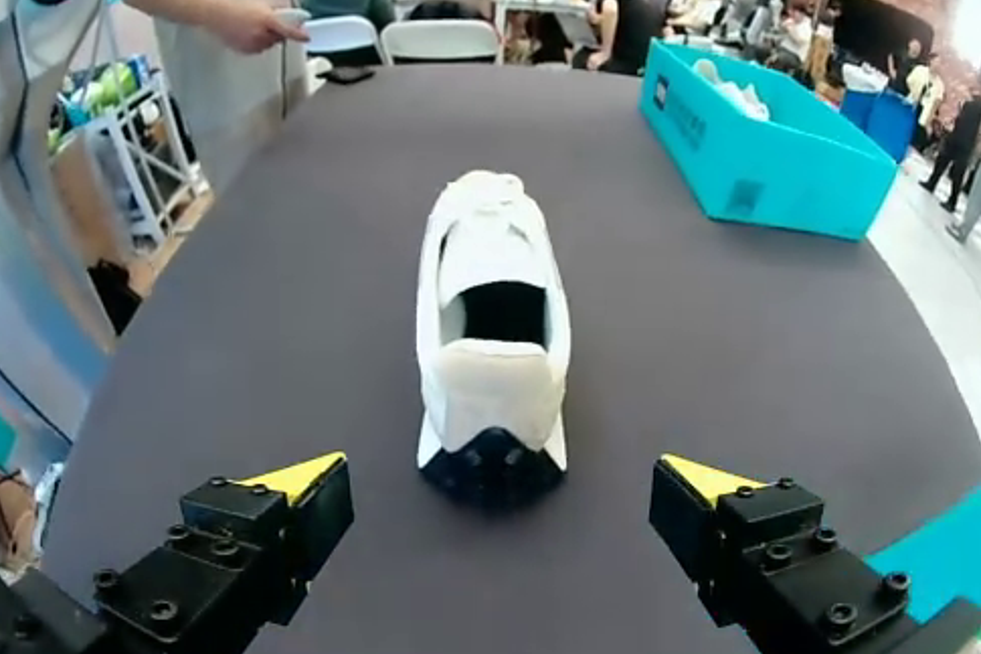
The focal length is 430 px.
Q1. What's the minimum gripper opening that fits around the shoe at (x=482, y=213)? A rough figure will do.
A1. approximately 82 mm

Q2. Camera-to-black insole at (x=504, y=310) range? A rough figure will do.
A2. approximately 286 mm

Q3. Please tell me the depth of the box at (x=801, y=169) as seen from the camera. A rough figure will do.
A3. approximately 402 mm

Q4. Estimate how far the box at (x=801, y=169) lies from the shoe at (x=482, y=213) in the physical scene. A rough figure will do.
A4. approximately 403 mm

